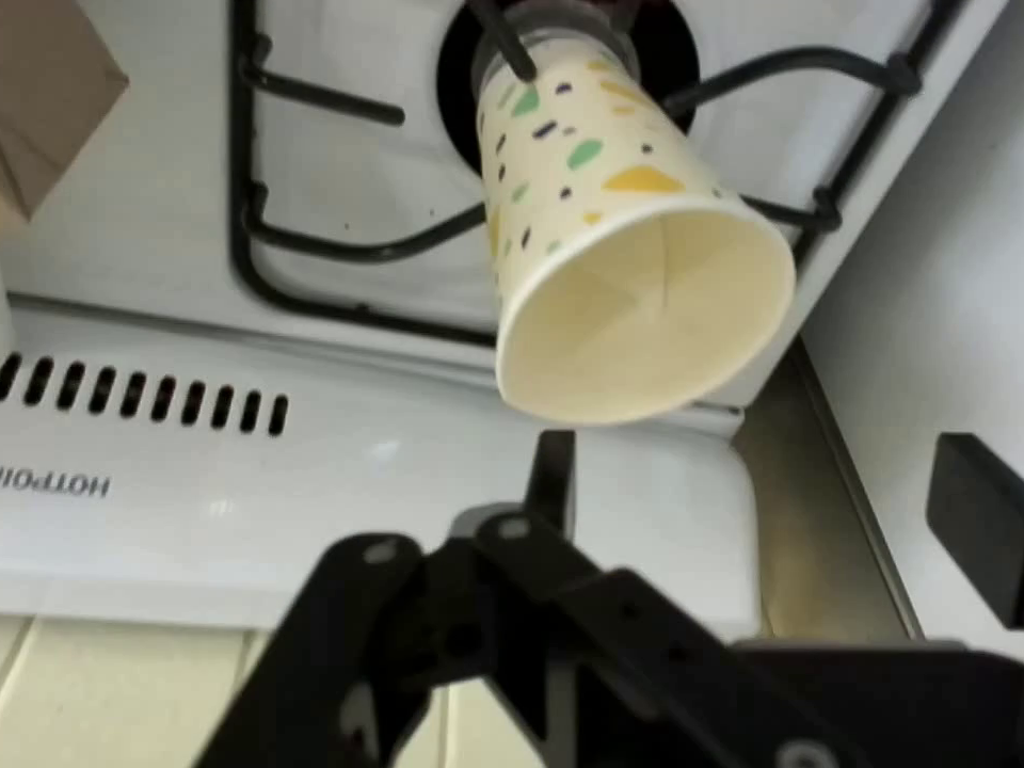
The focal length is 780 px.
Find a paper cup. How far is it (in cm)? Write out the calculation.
Location: (640, 265)
Endpoints: (626, 75), (652, 415)
Apparent size = sqrt((652 - 626)^2 + (415 - 75)^2) = 341 px
True size: about 10.5 cm
Depth = focal length * true size / apparent size = 780 * 10.5 / 341 = 24.0 cm
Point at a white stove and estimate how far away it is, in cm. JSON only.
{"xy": [157, 294], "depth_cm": 31.9}
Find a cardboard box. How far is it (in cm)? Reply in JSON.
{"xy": [19, 73], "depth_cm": 17.6}
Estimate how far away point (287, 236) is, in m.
0.29
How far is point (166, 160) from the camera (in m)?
0.28
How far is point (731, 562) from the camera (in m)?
0.37
